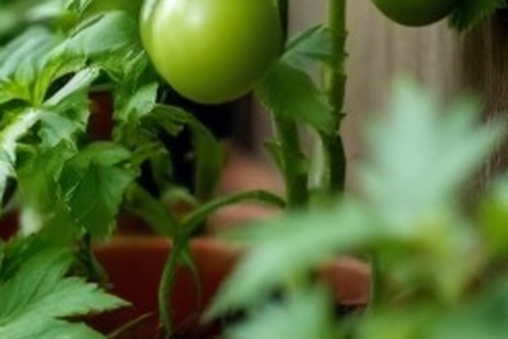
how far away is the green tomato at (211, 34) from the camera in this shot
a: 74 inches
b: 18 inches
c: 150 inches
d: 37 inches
d
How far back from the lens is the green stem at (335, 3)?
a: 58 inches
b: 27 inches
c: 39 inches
c
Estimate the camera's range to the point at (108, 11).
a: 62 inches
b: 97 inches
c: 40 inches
c
